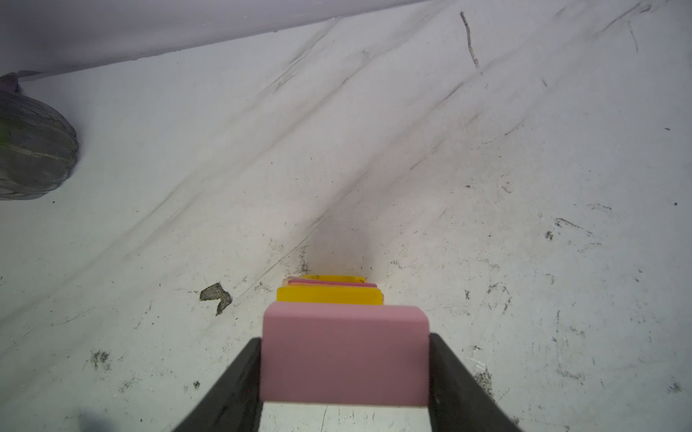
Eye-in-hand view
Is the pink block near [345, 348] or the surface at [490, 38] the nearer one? the pink block near [345, 348]
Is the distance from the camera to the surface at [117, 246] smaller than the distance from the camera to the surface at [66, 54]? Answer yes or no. yes
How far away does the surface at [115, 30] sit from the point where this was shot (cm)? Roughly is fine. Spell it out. twenty-eight centimetres
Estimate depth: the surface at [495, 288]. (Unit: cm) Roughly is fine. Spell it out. twenty-two centimetres
